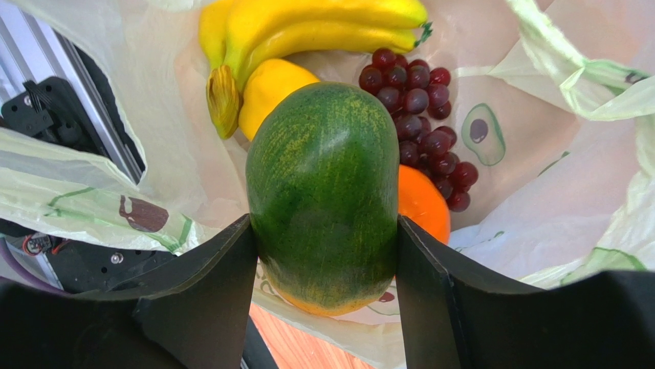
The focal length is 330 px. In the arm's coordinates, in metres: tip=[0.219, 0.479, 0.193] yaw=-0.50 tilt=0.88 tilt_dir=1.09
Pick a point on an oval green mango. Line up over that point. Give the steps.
Oval green mango: pixel (323, 161)
Spot straight below the gripper: (321, 221)
Gap right in the picture ≈ 0.003 m
Gap up in the picture ≈ 0.024 m
Picture right, in the arm's axes = (cos(yaw), sin(yaw)) = (cos(-0.50), sin(-0.50)) = (0.878, -0.479)
Picture up, in the arm's axes = (-sin(yaw), cos(yaw)) = (0.479, 0.878)
Move = gap right × picture right + gap up × picture up = 0.003 × (0.878, -0.479) + 0.024 × (0.479, 0.878) = (0.014, 0.020) m
New position = tip + move = (0.219, 0.479) + (0.014, 0.020) = (0.233, 0.499) m
Distance to move = √(0.014² + 0.020²) = 0.024 m
Lined up before the move (within 0.02 m)? 0.024 ≥ 0.02, so no
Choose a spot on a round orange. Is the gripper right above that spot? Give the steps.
Round orange: pixel (421, 204)
Spot straight below the gripper: (321, 221)
Gap right in the picture ≈ 0.059 m
Gap up in the picture ≈ 0.004 m
Picture right, in the arm's axes = (cos(yaw), sin(yaw)) = (cos(-0.50), sin(-0.50)) = (0.878, -0.479)
Picture up, in the arm's axes = (-sin(yaw), cos(yaw)) = (0.479, 0.878)
Move = gap right × picture right + gap up × picture up = 0.059 × (0.878, -0.479) + 0.004 × (0.479, 0.878) = (0.054, -0.025) m
New position = tip + move = (0.219, 0.479) + (0.054, -0.025) = (0.273, 0.454) m
Distance to move = √(0.054² + (-0.025)²) = 0.060 m
Lined up (within 0.02 m)? 0.060 ≥ 0.02, so no
